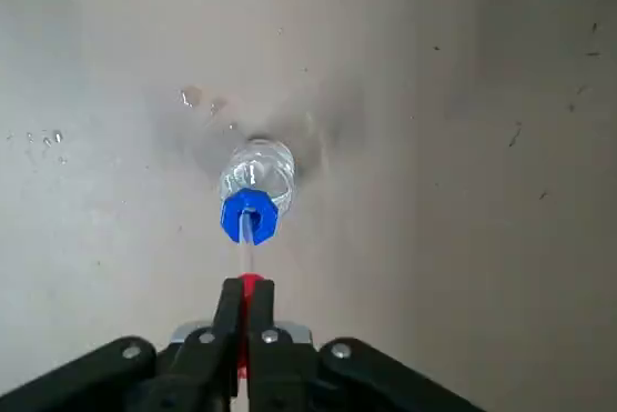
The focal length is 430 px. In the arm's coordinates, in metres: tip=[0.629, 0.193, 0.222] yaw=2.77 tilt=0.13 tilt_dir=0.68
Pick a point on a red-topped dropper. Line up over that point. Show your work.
Red-topped dropper: pixel (248, 292)
Spot straight below the gripper: (274, 190)
Error right in the picture ≈ 0.002 m
Error up in the picture ≈ 0.012 m (measured parallel to the ground, though from here the point appears below the landing spot)
Picture right, in the arm's axes = (cos(yaw), sin(yaw)) = (cos(2.77), sin(2.77)) = (-0.932, 0.363)
Picture up, in the arm's axes = (-sin(yaw), cos(yaw)) = (-0.363, -0.932)
Move = error right × picture right + error up × picture up = 0.002 × (-0.932, 0.363) + 0.012 × (-0.363, -0.932) = (-0.006, -0.010) m
New position = tip + move = (0.629, 0.193) + (-0.006, -0.010) = (0.623, 0.183) m
Length of the move = √((-0.006)² + (-0.010)²) = 0.012 m
Lined up before the move (within 0.02 m)? 0.012 < 0.02, so yes
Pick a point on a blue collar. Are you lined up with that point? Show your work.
Blue collar: pixel (248, 213)
Spot straight below the gripper: (274, 190)
Error right in the picture ≈ -0.015 m
Error up in the picture ≈ -0.008 m
Picture right, in the arm's axes = (cos(yaw), sin(yaw)) = (cos(2.77), sin(2.77)) = (-0.932, 0.363)
Picture up, in the arm's axes = (-sin(yaw), cos(yaw)) = (-0.363, -0.932)
Move = error right × picture right + error up × picture up = -0.015 × (-0.932, 0.363) + (-0.008) × (-0.363, -0.932) = (0.017, 0.002) m
New position = tip + move = (0.629, 0.193) + (0.017, 0.002) = (0.646, 0.195) m
Length of the move = √(0.017² + 0.002²) = 0.017 m
Lined up (within 0.02 m)? 0.017 < 0.02, so yes
